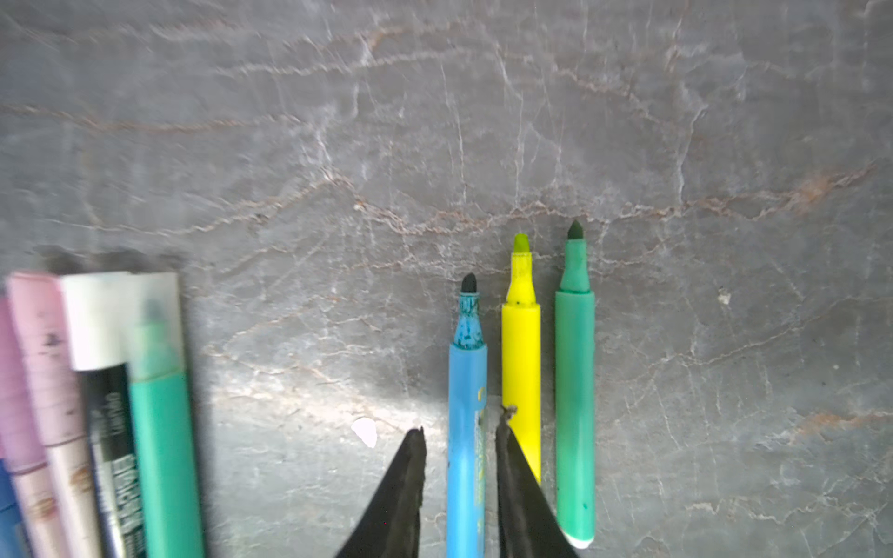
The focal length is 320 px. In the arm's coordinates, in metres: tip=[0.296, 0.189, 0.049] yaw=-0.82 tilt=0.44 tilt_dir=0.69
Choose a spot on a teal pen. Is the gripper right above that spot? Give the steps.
Teal pen: pixel (159, 388)
Where the gripper would land: (452, 407)
Offset right in the picture ≈ -0.105 m
Offset up in the picture ≈ 0.011 m
Picture right, in the arm's axes = (cos(yaw), sin(yaw)) = (cos(-0.82), sin(-0.82)) = (0.682, -0.731)
Picture up, in the arm's axes = (-sin(yaw), cos(yaw)) = (0.731, 0.682)
Move = offset right * picture right + offset up * picture up = -0.105 * (0.682, -0.731) + 0.011 * (0.731, 0.682) = (-0.064, 0.084) m
New position = tip + move = (0.296, 0.189) + (-0.064, 0.084) = (0.232, 0.273) m
Length of the move = sqrt((-0.064)^2 + 0.084^2) = 0.106 m
Lined up (within 0.02 m)? 0.106 >= 0.02, so no
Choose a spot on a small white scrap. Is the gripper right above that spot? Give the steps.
Small white scrap: pixel (364, 425)
Where the gripper would land: (452, 407)
Offset right in the picture ≈ -0.036 m
Offset up in the picture ≈ -0.011 m
Picture right, in the arm's axes = (cos(yaw), sin(yaw)) = (cos(-0.82), sin(-0.82)) = (0.682, -0.731)
Picture up, in the arm's axes = (-sin(yaw), cos(yaw)) = (0.731, 0.682)
Move = offset right * picture right + offset up * picture up = -0.036 * (0.682, -0.731) + (-0.011) * (0.731, 0.682) = (-0.033, 0.019) m
New position = tip + move = (0.296, 0.189) + (-0.033, 0.019) = (0.263, 0.208) m
Length of the move = sqrt((-0.033)^2 + 0.019^2) = 0.038 m
Lined up (within 0.02 m)? 0.038 >= 0.02, so no
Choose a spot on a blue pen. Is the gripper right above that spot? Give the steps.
Blue pen: pixel (466, 349)
Where the gripper would land: (452, 407)
Offset right in the picture ≈ 0.006 m
Offset up in the picture ≈ 0.021 m
Picture right, in the arm's axes = (cos(yaw), sin(yaw)) = (cos(-0.82), sin(-0.82)) = (0.682, -0.731)
Picture up, in the arm's axes = (-sin(yaw), cos(yaw)) = (0.731, 0.682)
Move = offset right * picture right + offset up * picture up = 0.006 * (0.682, -0.731) + 0.021 * (0.731, 0.682) = (0.019, 0.010) m
New position = tip + move = (0.296, 0.189) + (0.019, 0.010) = (0.315, 0.199) m
Length of the move = sqrt(0.019^2 + 0.010^2) = 0.021 m
Lined up (within 0.02 m)? 0.021 >= 0.02, so no
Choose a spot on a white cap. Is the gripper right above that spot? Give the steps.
White cap: pixel (91, 291)
Where the gripper would land: (452, 407)
Offset right in the picture ≈ -0.124 m
Offset up in the picture ≈ 0.043 m
Picture right, in the arm's axes = (cos(yaw), sin(yaw)) = (cos(-0.82), sin(-0.82)) = (0.682, -0.731)
Picture up, in the arm's axes = (-sin(yaw), cos(yaw)) = (0.731, 0.682)
Move = offset right * picture right + offset up * picture up = -0.124 * (0.682, -0.731) + 0.043 * (0.731, 0.682) = (-0.053, 0.120) m
New position = tip + move = (0.296, 0.189) + (-0.053, 0.120) = (0.243, 0.309) m
Length of the move = sqrt((-0.053)^2 + 0.120^2) = 0.131 m
Lined up (within 0.02 m)? 0.131 >= 0.02, so no
